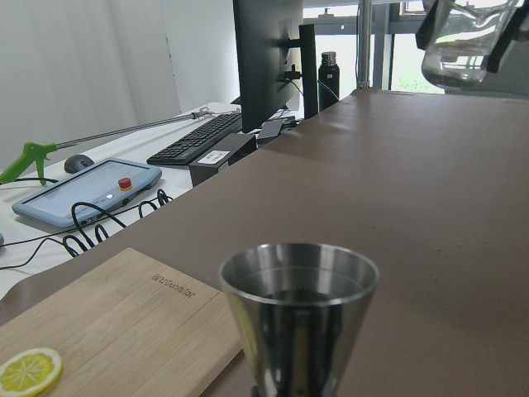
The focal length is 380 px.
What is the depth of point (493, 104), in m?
1.027
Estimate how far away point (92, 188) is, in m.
0.939
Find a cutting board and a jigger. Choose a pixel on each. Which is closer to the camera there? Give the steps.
Cutting board: pixel (136, 328), depth ≈ 40.5 cm
Jigger: pixel (309, 309), depth ≈ 9.4 cm
Comparison: 9.4 < 40.5
Closer: jigger
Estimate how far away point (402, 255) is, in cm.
50.1
